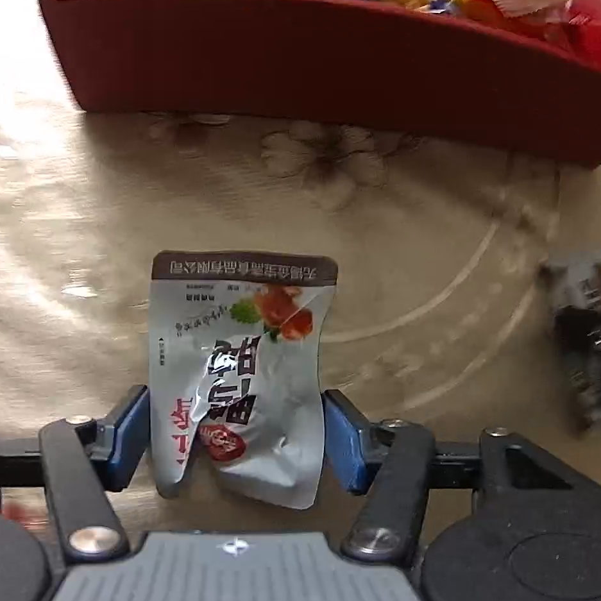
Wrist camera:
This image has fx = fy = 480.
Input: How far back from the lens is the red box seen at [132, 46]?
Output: Looks like 16.7 centimeters.
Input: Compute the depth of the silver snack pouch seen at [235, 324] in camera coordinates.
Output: It's about 14.8 centimeters away.
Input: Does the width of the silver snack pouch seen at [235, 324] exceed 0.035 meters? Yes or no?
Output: Yes.
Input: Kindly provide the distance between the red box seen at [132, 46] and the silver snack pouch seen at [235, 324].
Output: Approximately 11.5 centimeters.
